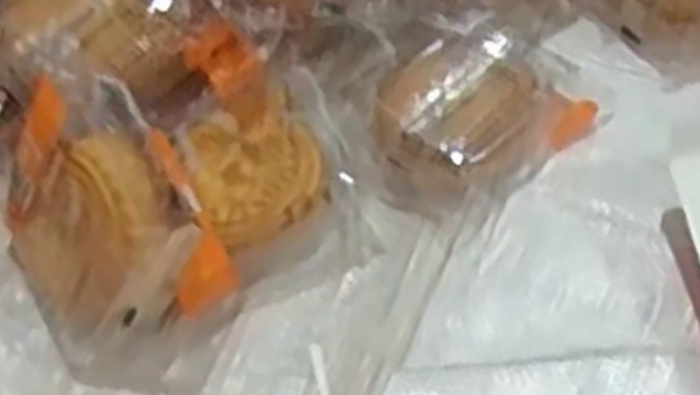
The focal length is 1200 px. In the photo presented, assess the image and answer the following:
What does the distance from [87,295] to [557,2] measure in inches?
10.40

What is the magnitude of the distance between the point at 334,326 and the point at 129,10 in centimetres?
15.8

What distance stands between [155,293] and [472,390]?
130 mm

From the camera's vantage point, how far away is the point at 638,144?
53.0 centimetres

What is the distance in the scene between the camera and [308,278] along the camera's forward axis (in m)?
0.516

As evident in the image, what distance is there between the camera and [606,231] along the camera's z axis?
50.9 centimetres

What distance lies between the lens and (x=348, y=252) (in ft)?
1.706

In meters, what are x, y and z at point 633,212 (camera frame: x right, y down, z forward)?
(0.123, 0.006, 0.511)

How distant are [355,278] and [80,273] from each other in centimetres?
11.2

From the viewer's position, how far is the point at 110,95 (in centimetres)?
50.2

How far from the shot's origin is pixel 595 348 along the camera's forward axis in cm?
48.1

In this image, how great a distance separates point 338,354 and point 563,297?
0.317 ft

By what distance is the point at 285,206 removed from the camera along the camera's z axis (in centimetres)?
49.6

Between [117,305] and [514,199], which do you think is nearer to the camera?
[117,305]

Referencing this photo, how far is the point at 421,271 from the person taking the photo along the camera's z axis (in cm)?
50.9

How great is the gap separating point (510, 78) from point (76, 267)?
196 millimetres

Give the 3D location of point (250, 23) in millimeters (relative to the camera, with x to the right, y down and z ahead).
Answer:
(-42, -74, 521)

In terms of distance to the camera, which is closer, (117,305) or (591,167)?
(117,305)

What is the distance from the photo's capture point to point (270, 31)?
0.520 m

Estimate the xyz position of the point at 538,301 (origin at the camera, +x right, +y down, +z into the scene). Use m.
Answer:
(0.079, 0.043, 0.495)
